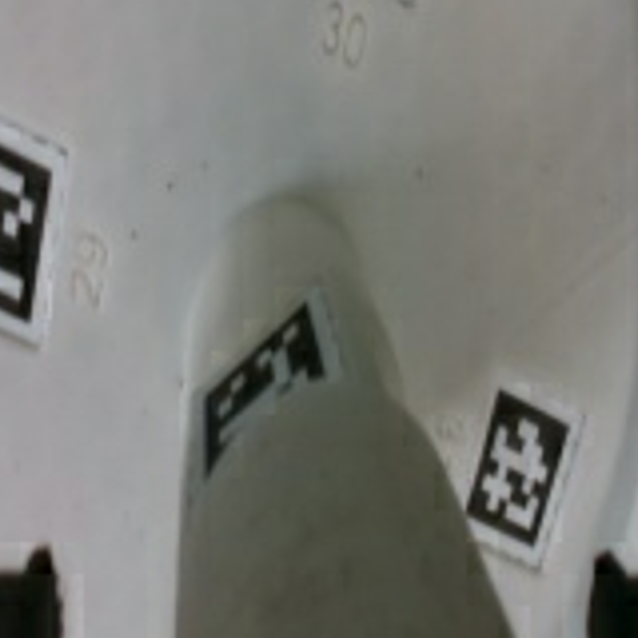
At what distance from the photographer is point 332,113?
13.4cm

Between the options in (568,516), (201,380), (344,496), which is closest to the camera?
(344,496)

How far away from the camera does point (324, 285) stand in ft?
0.380

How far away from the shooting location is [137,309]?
0.135 meters

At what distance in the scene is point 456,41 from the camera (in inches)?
5.32

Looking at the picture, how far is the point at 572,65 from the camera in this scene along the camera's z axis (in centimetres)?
14.1

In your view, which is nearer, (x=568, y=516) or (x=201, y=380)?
(x=201, y=380)

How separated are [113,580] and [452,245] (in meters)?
0.090

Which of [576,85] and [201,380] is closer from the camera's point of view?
[201,380]

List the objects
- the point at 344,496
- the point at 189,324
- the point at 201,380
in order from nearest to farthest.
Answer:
the point at 344,496
the point at 201,380
the point at 189,324

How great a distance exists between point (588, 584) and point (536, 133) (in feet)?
0.232

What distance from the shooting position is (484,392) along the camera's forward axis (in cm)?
15.4

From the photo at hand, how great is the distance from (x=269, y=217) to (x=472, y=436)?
60 millimetres

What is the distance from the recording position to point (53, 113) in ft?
0.405

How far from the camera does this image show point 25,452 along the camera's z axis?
0.137m

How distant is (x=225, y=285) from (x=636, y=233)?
9.6cm

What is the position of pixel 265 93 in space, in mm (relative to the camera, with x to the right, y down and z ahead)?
(-11, -27, 130)

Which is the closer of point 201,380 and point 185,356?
point 201,380

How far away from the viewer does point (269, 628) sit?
2.49 inches

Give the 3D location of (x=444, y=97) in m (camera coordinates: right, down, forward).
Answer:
(0.027, -0.027, 0.137)

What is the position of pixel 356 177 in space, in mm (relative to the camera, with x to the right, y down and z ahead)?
(8, -17, 138)

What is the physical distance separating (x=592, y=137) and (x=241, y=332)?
3.35 inches
